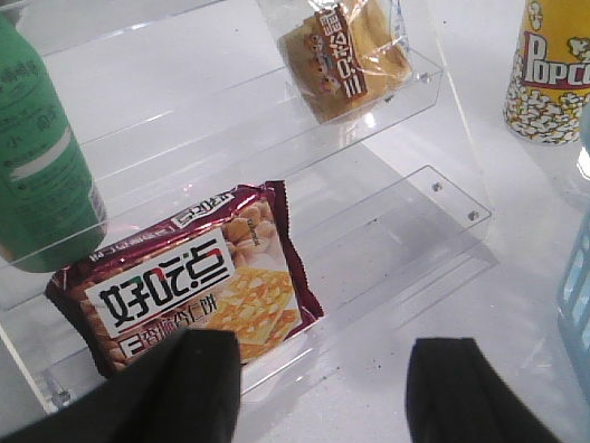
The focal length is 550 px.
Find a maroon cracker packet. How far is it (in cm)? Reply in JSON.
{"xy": [220, 267], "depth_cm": 33.0}
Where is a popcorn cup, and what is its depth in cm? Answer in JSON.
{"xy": [572, 41], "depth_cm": 47.1}
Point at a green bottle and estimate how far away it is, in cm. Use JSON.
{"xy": [36, 201], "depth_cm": 28.8}
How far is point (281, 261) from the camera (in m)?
0.358
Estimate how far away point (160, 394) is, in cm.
9.4
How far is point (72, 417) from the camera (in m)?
0.080
